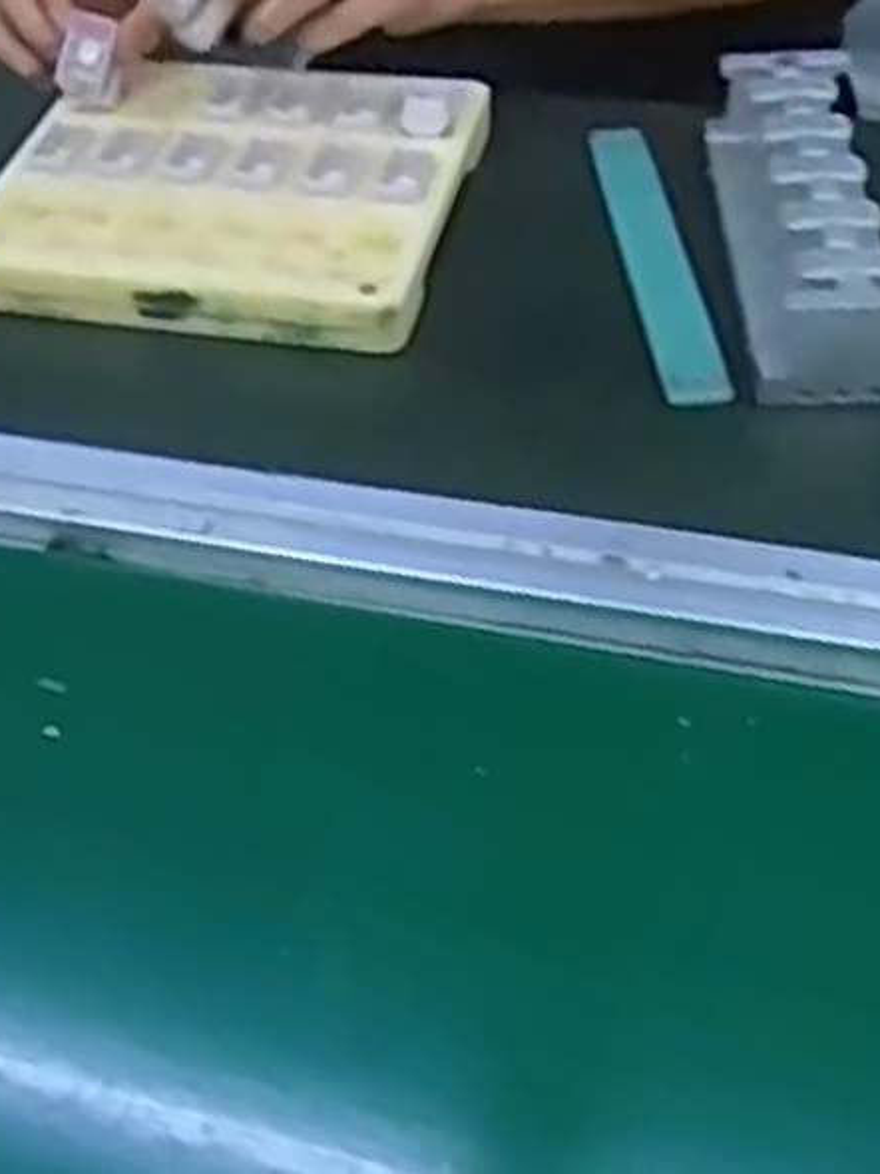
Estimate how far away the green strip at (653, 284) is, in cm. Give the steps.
Edge pixels: (609, 127), (704, 407)
True size ~ 12.4 cm
Apparent size = sqrt((704 - 609)**2 + (407 - 127)**2) = 296 px
Focal length ~ 1560 px
Depth = focal length * true size / apparent size = 1560 * 12.4 / 296 = 65.4 cm
